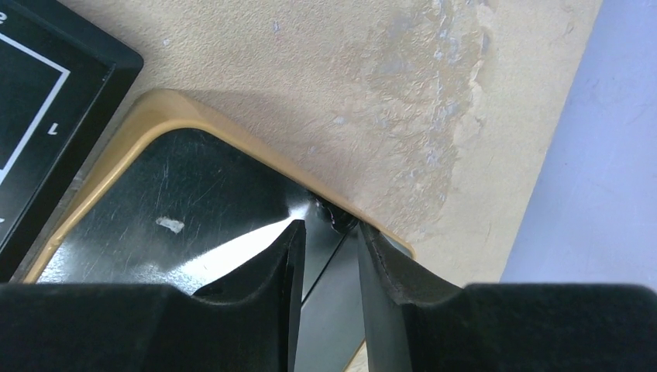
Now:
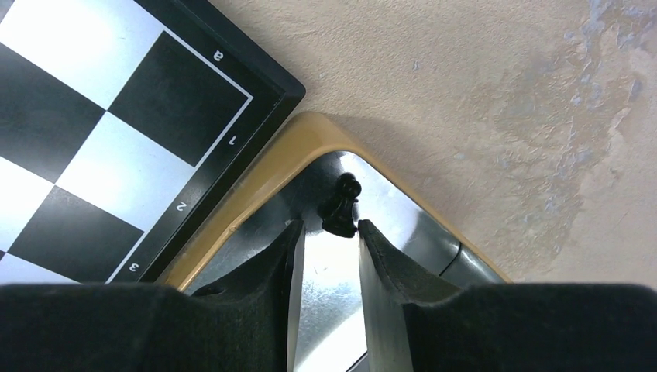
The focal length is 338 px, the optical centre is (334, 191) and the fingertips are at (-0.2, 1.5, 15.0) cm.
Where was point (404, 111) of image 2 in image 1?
[272, 77]
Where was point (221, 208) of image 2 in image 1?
[62, 214]
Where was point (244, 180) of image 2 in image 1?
[87, 176]
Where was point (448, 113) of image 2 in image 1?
[320, 76]
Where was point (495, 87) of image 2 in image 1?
[362, 46]
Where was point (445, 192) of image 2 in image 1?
[331, 159]
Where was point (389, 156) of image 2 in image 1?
[265, 129]
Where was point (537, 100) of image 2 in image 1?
[404, 57]
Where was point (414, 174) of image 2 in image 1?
[296, 145]
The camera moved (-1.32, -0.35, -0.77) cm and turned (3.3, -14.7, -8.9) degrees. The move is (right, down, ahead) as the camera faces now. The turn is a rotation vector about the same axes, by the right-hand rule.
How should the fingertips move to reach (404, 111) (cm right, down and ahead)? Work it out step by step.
Same point in image 1: (272, 77)
Lens distortion: small
Corrected for the turn = (272, 77) rotated by (-3.3, 14.7, 8.9) degrees = (376, 98)
Disparity in x = 376 - 404 = -28 px
Pixels from centre = 376 - 334 = 42 px
Depth = (focal length × move right - pixels from centre × move ahead) / disparity = (338 × (-1.32) - 42 × (-0.77)) / (-28) = (-446.16 - (-32.34)) / (-28) = -413.82 / (-28) = 14.8 cm
Right of the camera = (x - centre x) × depth / focal length = (404 - 334) × 14.8 / 338 = 3.1 cm
Down from the camera = (y - centre y) × depth / focal length = (111 - 191) × 14.8 / 338 = -3.5 cm
Offset = (right, down, depth) - fingertips = (3.1, -3.5, 14.8) - (-0.2, 1.5, 15.0) = (3.3, -5.0, -0.2) cm
Is that point where the fingertips would close? no
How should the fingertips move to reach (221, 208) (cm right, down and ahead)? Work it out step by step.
Same point in image 1: (62, 214)
Lens distortion: small
Corrected for the turn = (62, 214) rotated by (-3.3, 14.7, 8.9) degrees = (180, 199)
Disparity in x = 180 - 221 = -41 px
Pixels from centre = 180 - 334 = -154 px
Depth = (focal length × move right - pixels from centre × move ahead) / disparity = (338 × (-1.32) - (-154) × (-0.77)) / (-41) = (-446.16 - 118.58) / (-41) = -564.74 / (-41) = 13.8 cm
Right of the camera = (x - centre x) × depth / focal length = (221 - 334) × 13.8 / 338 = -4.6 cm
Down from the camera = (y - centre y) × depth / focal length = (208 - 191) × 13.8 / 338 = 0.7 cm
Offset = (right, down, depth) - fingertips = (-4.6, 0.7, 13.8) - (-0.2, 1.5, 15.0) = (-4.4, -0.8, -1.2) cm
Is that point where the fingertips would close? maybe
